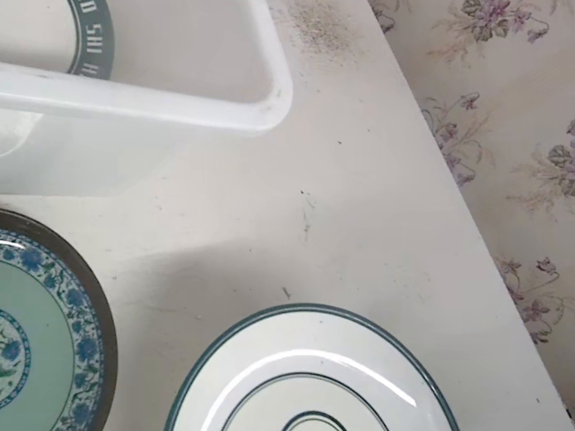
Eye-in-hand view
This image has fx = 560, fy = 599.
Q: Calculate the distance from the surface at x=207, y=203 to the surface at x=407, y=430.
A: around 200 mm
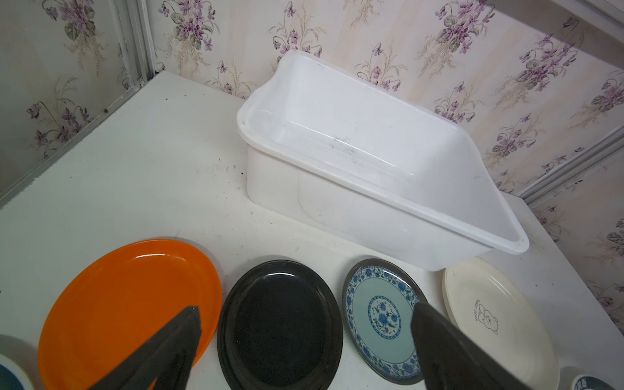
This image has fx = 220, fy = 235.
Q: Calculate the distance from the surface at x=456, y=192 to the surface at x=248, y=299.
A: around 419 mm
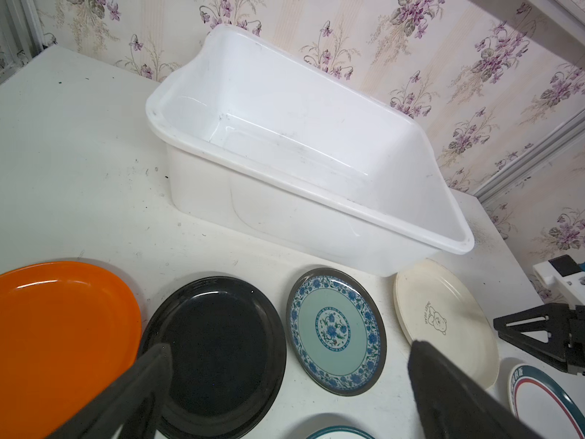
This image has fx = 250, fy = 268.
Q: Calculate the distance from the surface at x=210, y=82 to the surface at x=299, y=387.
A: around 418 mm
